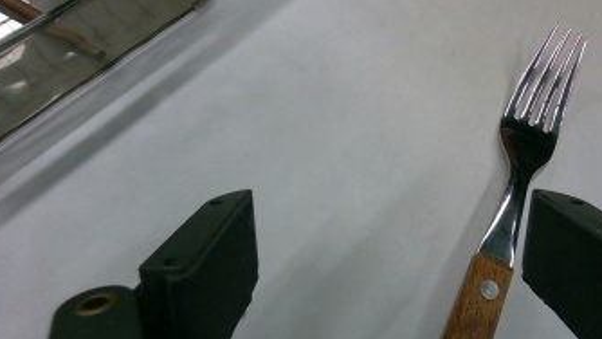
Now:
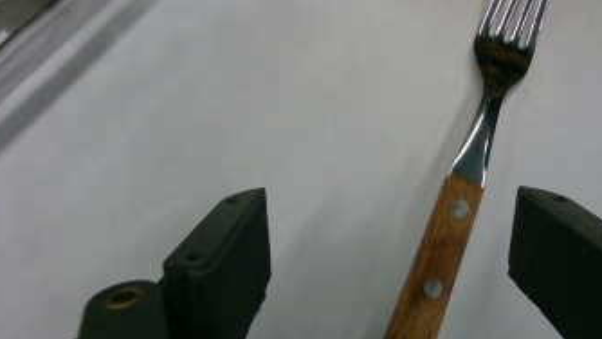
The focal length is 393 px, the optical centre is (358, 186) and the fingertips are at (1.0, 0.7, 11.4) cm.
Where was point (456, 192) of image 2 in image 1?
[485, 271]
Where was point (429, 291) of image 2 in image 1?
out of view
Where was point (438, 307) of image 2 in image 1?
out of view
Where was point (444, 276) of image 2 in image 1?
out of view
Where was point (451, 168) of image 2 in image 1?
[479, 246]
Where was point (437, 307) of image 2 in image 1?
out of view
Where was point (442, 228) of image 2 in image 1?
[471, 308]
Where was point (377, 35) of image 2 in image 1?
[407, 112]
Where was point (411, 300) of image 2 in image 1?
out of view
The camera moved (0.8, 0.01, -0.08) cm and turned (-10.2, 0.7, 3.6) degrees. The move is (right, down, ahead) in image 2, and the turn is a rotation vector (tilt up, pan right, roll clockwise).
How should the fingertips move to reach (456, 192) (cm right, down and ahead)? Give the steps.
Same point in image 1: (485, 271)
Lens distortion: small
Corrected for the turn = (485, 271) rotated by (10.2, -0.7, -3.6) degrees = (480, 192)
Shift in x = 480 - 456 = 24 px
Pixels from centre = 480 - 358 = 122 px
Depth = (focal length × move right - pixels from centre × move ahead) / shift = (393 × 0.8 - 122 × (-0.08)) / 24 = (314.4 - (-9.76)) / 24 = 324.16 / 24 = 13.5 cm
Right of the camera = (x - centre x) × depth / focal length = (456 - 358) × 13.5 / 393 = 3.4 cm
Down from the camera = (y - centre y) × depth / focal length = (192 - 186) × 13.5 / 393 = 0.2 cm
From the fingertips = (right, down, depth) - fingertips = (3.4, 0.2, 13.5) - (1.0, 0.7, 11.4) = (2.4, -0.5, 2.1) cm
Between the fingers? no
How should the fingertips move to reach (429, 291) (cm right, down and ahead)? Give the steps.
Same point in image 1: out of view, so can't triangulate
Estimated depth ≈ 12.4 cm
Right of the camera = (x - centre x) × depth / focal length = (429 - 358) × 12.4 / 393 = 2.2 cm
Down from the camera = (y - centre y) × depth / focal length = (291 - 186) × 12.4 / 393 = 3.3 cm
From the fingertips = (right, down, depth) - fingertips = (2.2, 3.3, 12.4) - (1.0, 0.7, 11.4) = (1.2, 2.6, 1.0) cm
Between the fingers? no
